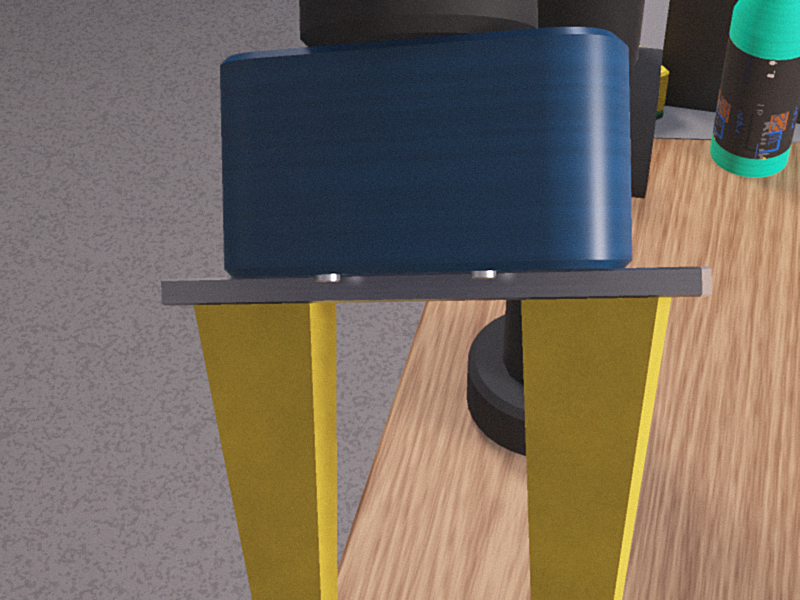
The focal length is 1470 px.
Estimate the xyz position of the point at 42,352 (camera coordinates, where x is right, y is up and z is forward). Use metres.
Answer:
(-0.427, -0.063, 1.751)

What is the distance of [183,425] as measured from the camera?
65.51 inches

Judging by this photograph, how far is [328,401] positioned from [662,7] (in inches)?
33.33

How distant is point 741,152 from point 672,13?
0.10 meters

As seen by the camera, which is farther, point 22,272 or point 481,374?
point 22,272

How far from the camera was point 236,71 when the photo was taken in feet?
1.01

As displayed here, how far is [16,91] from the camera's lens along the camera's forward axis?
214.4 centimetres

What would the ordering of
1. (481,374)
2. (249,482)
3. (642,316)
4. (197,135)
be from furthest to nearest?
(197,135), (481,374), (249,482), (642,316)

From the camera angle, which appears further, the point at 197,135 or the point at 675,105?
the point at 197,135

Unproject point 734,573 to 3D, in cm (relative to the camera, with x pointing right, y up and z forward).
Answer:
(16.6, -13.6, 72.8)

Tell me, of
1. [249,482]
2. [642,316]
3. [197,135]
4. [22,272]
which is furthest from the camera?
[197,135]

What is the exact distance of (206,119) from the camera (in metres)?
2.09

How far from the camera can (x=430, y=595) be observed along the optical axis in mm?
719

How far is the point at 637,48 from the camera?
64.7 cm

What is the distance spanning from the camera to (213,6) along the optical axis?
230.9 centimetres

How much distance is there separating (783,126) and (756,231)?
7.1 cm

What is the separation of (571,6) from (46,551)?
43.03 inches

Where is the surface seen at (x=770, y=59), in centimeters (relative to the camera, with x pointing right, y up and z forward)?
(22.6, 14.6, 89.3)

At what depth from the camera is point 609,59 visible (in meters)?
0.29

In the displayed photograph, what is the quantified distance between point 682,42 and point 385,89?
2.353 feet

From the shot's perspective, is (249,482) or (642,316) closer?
(642,316)

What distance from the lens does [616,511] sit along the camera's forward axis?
29.4 cm

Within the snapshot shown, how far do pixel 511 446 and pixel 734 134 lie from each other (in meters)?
0.29
